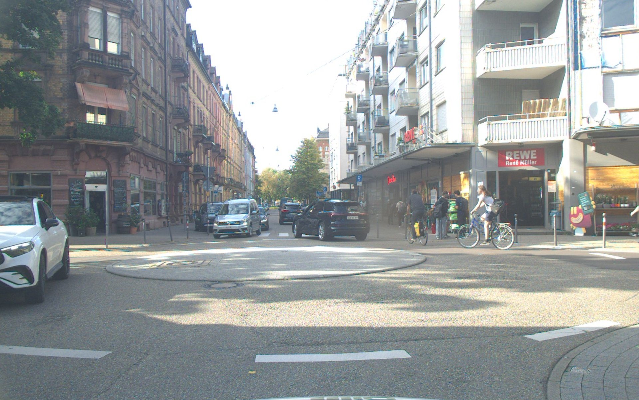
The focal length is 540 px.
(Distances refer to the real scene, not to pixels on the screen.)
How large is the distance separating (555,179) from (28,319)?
1975 cm

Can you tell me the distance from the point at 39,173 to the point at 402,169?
21227 mm

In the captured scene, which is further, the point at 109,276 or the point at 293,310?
the point at 109,276

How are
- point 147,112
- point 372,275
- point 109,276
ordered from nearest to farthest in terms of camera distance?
point 372,275 < point 109,276 < point 147,112

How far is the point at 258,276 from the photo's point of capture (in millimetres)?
10284

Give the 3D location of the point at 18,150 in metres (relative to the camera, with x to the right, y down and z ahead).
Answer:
(-14.95, -2.15, 26.19)

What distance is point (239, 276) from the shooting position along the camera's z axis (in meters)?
10.3

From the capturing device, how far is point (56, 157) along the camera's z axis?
26.3 metres

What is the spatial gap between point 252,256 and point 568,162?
44.1 feet

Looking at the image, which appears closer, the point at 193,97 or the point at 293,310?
the point at 293,310

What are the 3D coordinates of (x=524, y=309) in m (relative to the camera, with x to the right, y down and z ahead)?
(2.69, 1.45, 7.23)

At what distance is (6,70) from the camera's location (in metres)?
21.8

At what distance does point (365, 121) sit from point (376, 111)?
535cm

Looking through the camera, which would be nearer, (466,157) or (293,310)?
(293,310)

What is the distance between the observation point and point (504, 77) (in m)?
22.7

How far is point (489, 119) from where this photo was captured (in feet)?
74.7

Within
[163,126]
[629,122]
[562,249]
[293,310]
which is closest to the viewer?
[293,310]

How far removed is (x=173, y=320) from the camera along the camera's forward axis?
6.80m

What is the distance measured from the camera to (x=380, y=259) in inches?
500

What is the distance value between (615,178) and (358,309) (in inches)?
645

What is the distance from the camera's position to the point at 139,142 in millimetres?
31213

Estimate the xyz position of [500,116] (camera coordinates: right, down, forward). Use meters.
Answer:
(7.48, -3.22, 22.81)

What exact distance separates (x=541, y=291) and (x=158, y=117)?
32418 mm
